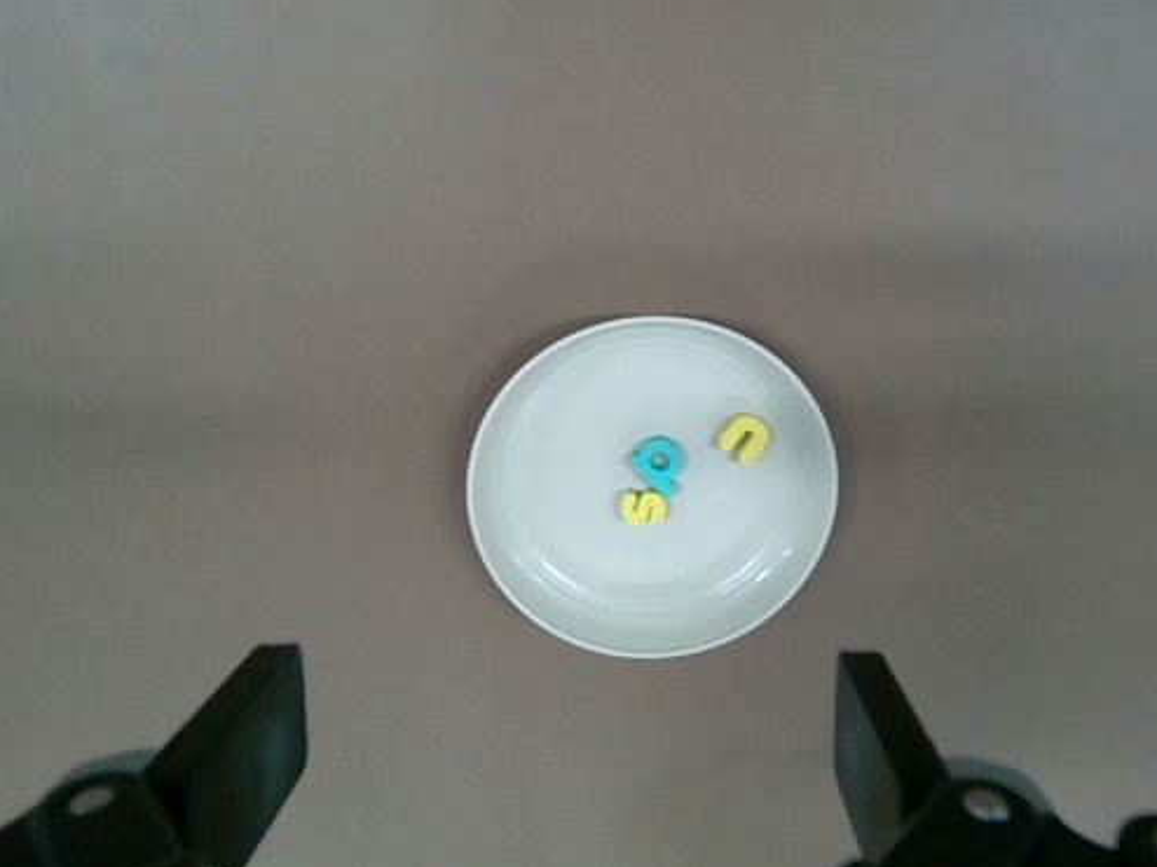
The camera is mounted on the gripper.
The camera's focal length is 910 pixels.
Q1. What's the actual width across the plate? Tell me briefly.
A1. About 20 centimetres, judging by the image.

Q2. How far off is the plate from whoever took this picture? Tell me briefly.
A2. 50 centimetres.

